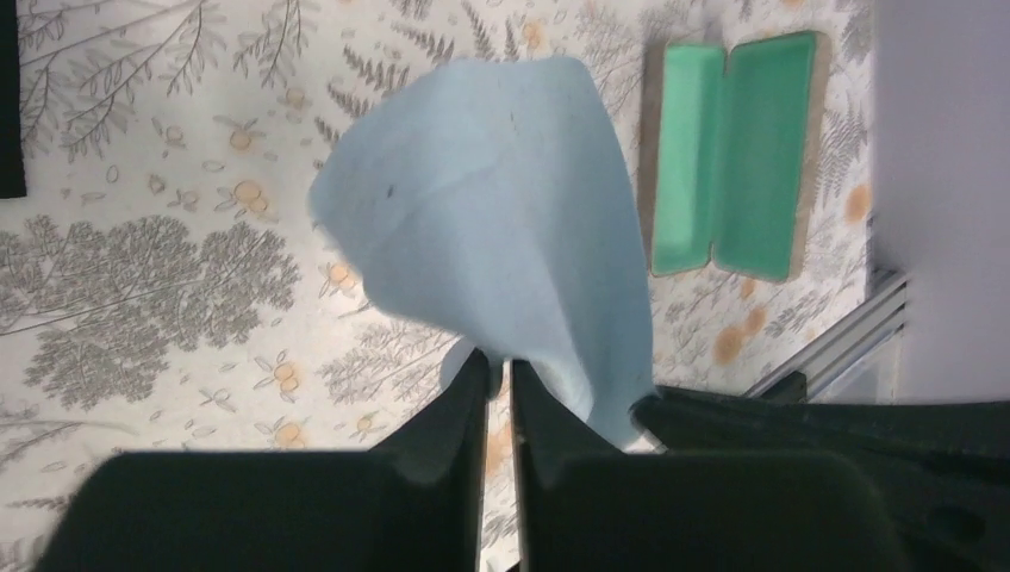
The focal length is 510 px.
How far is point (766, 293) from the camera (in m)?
0.481
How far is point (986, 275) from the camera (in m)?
0.544
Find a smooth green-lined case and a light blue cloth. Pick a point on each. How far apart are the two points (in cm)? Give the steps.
Smooth green-lined case: at (741, 104), depth ≈ 35.6 cm
Light blue cloth: at (472, 199), depth ≈ 14.2 cm
Offset across the image ≈ 20.3 cm
Depth offset = 35.6 - 14.2 = 21.4 cm
Straight-line distance = √(offset across the image² + depth offset²) = √(20.3² + 21.4²) = 29.5 cm
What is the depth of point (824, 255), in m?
0.517
